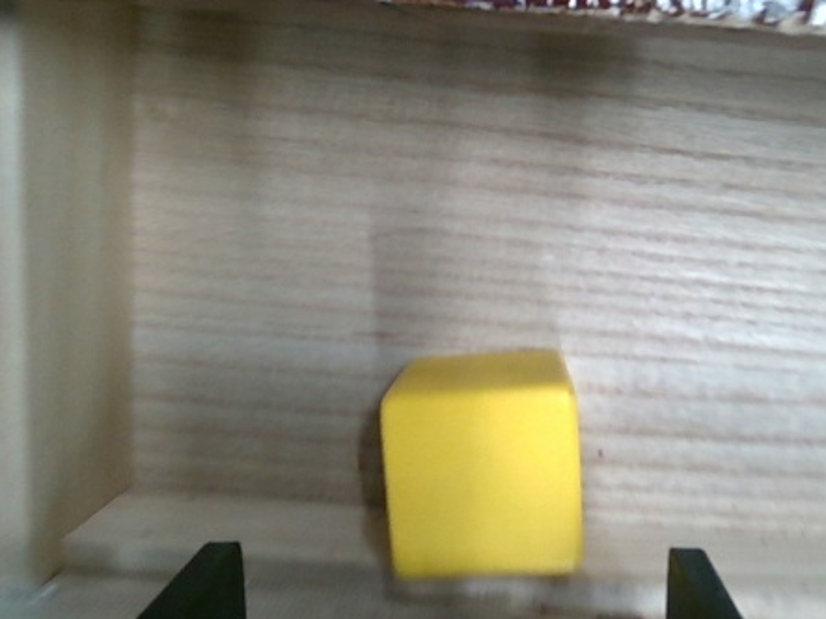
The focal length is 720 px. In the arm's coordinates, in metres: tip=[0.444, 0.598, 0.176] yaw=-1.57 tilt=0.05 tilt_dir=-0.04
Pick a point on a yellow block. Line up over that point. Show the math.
Yellow block: at (478, 429)
Spot straight below the gripper: (467, 530)
Offset right in the image ~ 0.003 m
Offset up in the image ~ 0.027 m
Image right, in the arm's axes = (cos(yaw), sin(yaw)) = (cos(-1.57), sin(-1.57)) = (0.001, -1.000)
Image up, in the arm's axes = (-sin(yaw), cos(yaw)) = (1.000, 0.001)
Move = offset right * image right + offset up * image up = 0.003 * (0.001, -1.000) + 0.027 * (1.000, 0.001) = (0.027, -0.003) m
New position = tip + move = (0.444, 0.598) + (0.027, -0.003) = (0.471, 0.595) m
Distance to move = sqrt(0.027**2 + (-0.003)**2) = 0.027 m
Already lined up (within 0.02 m)? 0.027 >= 0.02, so no
